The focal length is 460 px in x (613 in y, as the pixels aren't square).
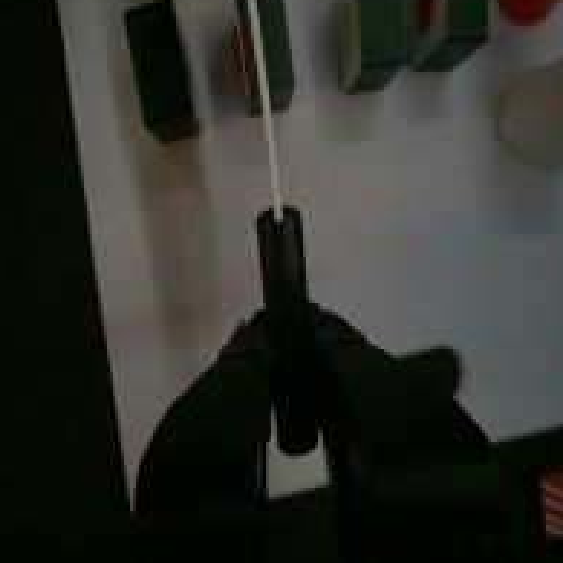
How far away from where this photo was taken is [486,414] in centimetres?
23.1

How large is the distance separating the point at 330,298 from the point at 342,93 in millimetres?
74

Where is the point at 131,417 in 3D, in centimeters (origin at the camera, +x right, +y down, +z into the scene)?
(-7.2, 4.9, 21.7)

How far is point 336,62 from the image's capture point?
217 mm

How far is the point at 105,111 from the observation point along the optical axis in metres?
0.21

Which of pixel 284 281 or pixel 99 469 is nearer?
pixel 284 281

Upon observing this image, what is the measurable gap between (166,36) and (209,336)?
102 millimetres

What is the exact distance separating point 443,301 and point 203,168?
12.7 cm

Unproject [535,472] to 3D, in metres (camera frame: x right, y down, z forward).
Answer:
(0.130, 0.073, 0.234)

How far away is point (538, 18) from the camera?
216 millimetres

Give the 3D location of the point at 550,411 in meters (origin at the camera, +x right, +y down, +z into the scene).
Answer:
(0.137, 0.050, 0.233)

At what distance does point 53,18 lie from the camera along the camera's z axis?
209 mm

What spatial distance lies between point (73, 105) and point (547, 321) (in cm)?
24.6

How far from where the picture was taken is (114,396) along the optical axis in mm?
216

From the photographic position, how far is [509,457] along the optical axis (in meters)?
0.23

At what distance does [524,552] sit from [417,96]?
0.599 ft

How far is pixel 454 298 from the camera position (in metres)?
0.23

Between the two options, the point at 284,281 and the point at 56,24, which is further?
the point at 56,24

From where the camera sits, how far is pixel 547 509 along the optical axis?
0.23m
